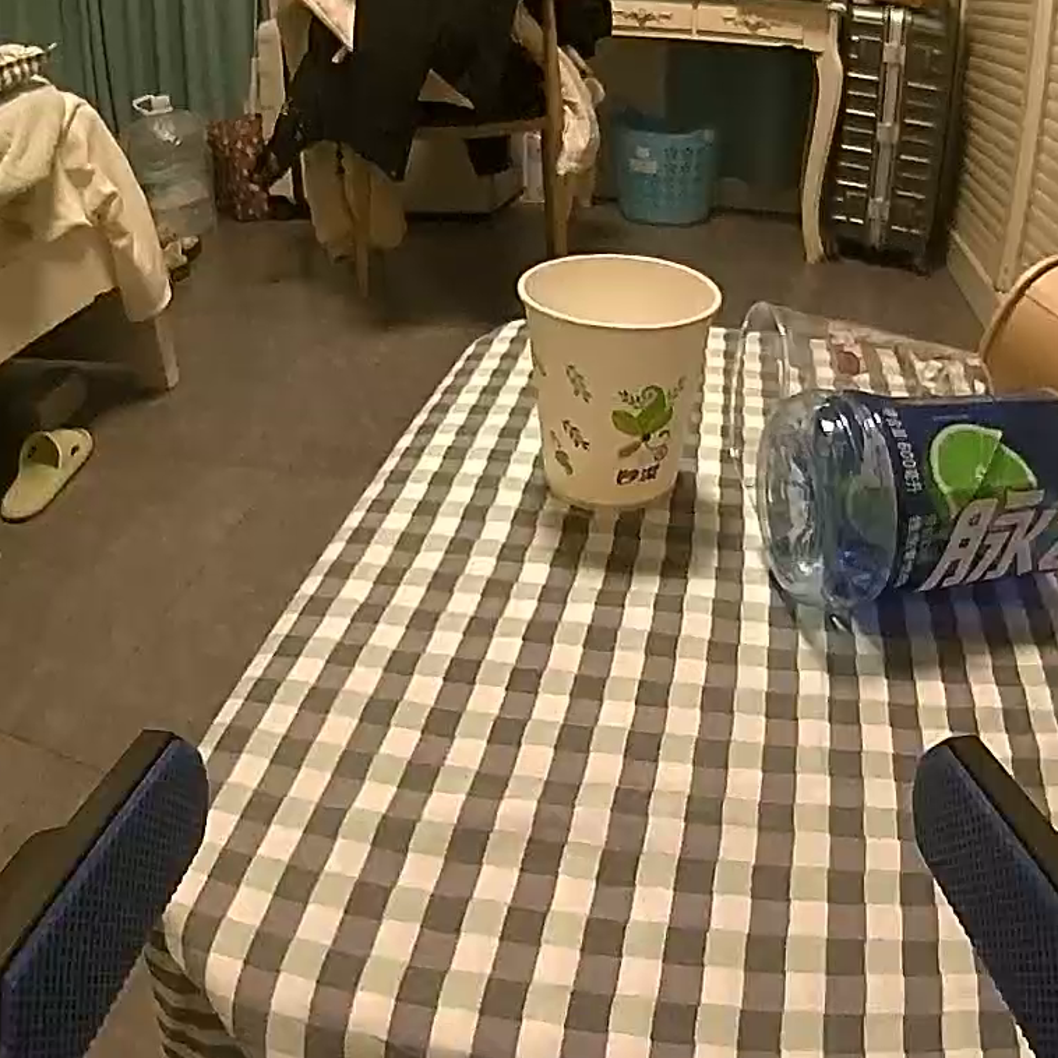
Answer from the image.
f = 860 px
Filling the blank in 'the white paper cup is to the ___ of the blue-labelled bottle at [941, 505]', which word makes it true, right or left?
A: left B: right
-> A: left
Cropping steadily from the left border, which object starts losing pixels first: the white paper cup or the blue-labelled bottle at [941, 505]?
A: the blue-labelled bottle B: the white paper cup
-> B: the white paper cup
